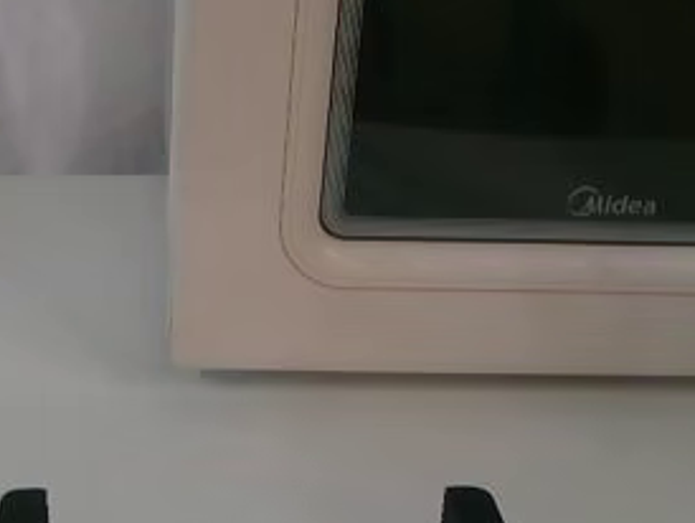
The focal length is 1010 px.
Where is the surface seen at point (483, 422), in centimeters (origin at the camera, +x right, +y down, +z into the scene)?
(5.1, 6.2, 41.4)

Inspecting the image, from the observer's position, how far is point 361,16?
0.350 m

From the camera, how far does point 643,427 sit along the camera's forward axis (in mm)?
423

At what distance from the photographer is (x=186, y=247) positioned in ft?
1.234

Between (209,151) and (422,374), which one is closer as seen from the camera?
(209,151)

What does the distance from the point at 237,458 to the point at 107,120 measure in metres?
0.356

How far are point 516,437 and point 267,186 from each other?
137mm

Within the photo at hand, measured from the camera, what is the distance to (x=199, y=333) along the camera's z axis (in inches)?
15.52

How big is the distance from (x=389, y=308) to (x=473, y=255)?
3.8cm

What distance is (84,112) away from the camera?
659 millimetres

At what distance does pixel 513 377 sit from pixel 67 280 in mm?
213

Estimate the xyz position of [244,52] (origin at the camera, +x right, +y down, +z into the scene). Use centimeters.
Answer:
(-3.6, -7.3, 34.4)

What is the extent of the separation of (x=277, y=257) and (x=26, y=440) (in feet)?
0.383

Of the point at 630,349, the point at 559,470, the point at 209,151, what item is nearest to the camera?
the point at 209,151

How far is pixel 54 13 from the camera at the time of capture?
0.627 meters

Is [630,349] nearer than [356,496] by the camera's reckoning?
No

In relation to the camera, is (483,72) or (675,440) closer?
(483,72)

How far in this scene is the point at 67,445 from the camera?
1.213ft

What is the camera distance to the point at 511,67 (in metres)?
0.372

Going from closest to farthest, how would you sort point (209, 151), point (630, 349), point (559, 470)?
point (209, 151), point (559, 470), point (630, 349)

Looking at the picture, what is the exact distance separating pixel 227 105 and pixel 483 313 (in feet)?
0.440

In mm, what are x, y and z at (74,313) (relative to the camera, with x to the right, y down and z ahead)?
(-126, 24, 457)

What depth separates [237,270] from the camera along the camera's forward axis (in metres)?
0.384
